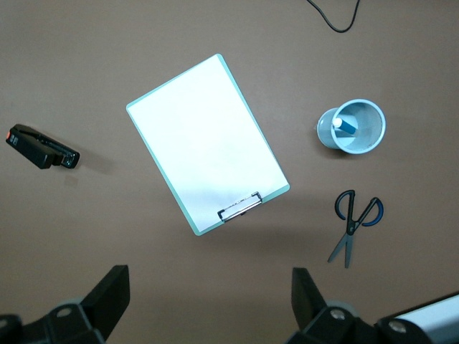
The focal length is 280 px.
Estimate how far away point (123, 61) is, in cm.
56.2
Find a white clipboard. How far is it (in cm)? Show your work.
Position in the image: (198, 128)
Edge pixels: (172, 79), (243, 213)
Span in pixels = √((243 - 172)² + (213 - 79)²) = 152 px
Physical span ≈ 30.8 cm
Depth = focal length × physical span / span in pixels = 280 × 30.8 / 152 = 56.7 cm
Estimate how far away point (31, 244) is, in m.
0.60
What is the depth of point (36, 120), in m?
0.58
